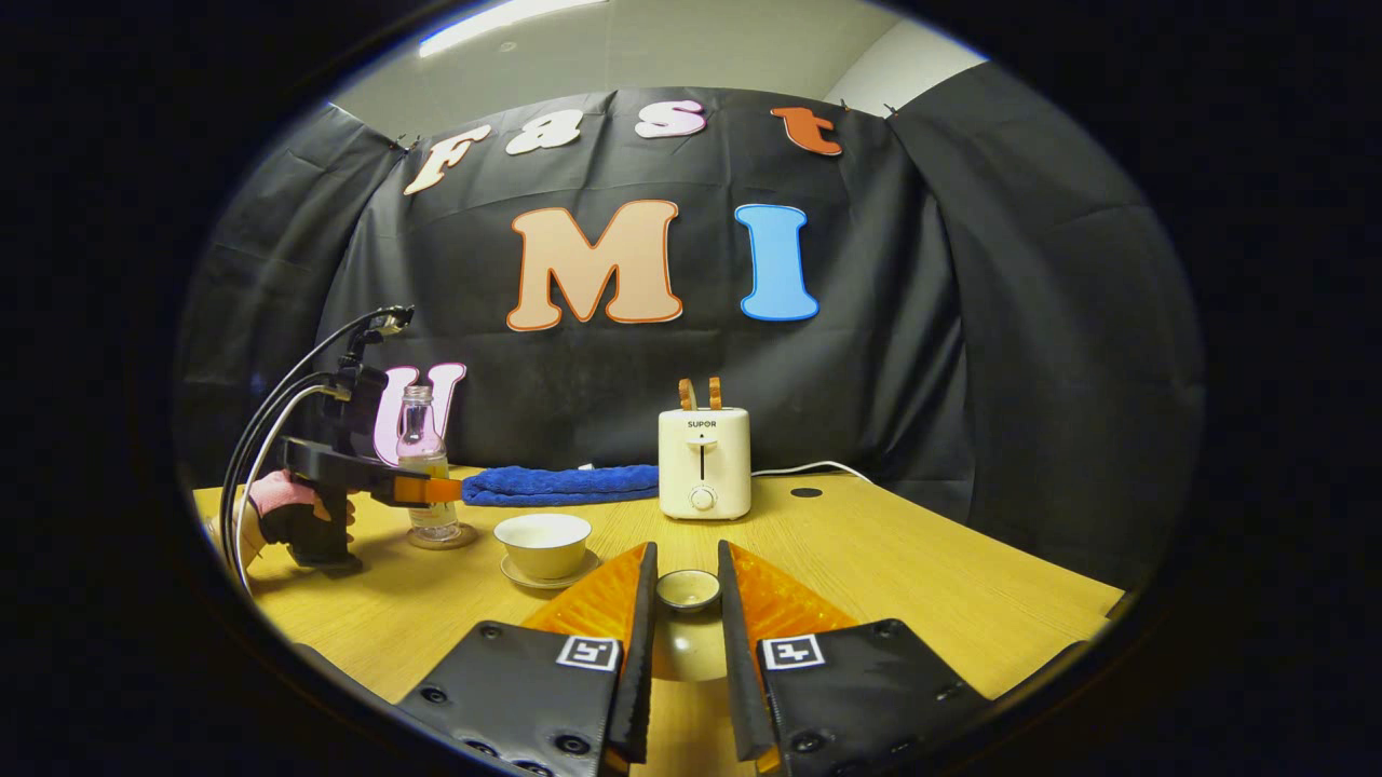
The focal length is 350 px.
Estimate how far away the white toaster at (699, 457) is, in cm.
48.6
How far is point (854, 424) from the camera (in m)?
0.659
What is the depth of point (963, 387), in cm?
57.1
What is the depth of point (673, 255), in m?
0.694
